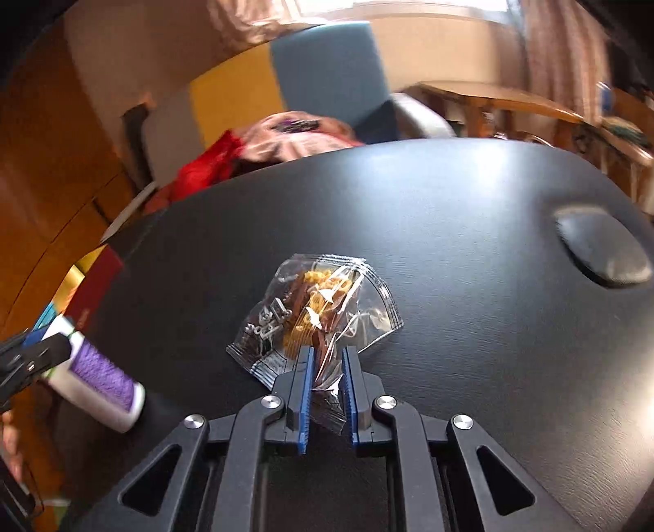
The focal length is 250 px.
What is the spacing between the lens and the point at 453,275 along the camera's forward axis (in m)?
0.167

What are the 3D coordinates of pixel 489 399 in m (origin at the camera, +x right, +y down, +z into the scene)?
(0.091, 0.062, 0.108)

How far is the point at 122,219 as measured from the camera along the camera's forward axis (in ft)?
2.602

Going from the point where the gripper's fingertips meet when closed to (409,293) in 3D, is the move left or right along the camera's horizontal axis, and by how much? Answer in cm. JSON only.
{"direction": "right", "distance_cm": 5.7}

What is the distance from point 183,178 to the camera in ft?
2.171

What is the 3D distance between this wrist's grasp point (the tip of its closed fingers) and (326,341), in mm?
8

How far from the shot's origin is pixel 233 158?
54.7 cm

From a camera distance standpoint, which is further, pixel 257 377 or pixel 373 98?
pixel 373 98

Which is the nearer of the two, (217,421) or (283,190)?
(217,421)

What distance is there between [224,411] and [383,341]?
11.6 cm

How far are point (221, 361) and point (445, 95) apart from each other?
0.882 m

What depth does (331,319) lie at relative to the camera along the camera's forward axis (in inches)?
5.30

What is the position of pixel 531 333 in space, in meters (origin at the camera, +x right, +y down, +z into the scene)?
(0.133, 0.030, 0.121)

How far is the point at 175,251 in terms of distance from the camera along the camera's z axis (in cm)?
31.3

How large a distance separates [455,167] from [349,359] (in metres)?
0.287

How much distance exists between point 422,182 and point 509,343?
0.672 ft

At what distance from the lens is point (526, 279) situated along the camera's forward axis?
0.145 metres

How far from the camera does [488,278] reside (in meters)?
0.157

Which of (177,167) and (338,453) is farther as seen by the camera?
(177,167)

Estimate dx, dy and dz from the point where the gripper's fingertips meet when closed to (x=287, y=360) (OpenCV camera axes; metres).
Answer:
(-0.024, 0.006, 0.013)

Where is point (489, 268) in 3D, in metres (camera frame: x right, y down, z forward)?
(0.124, -0.014, 0.162)

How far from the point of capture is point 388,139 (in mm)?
759

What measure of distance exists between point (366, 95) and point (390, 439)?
3.054ft

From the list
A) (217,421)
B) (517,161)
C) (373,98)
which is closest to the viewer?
(217,421)

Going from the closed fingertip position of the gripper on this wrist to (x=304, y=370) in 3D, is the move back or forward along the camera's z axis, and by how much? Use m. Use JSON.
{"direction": "back", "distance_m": 0.031}

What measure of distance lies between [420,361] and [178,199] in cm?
80.0

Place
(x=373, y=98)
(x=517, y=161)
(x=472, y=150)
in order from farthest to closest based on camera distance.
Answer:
(x=373, y=98), (x=472, y=150), (x=517, y=161)
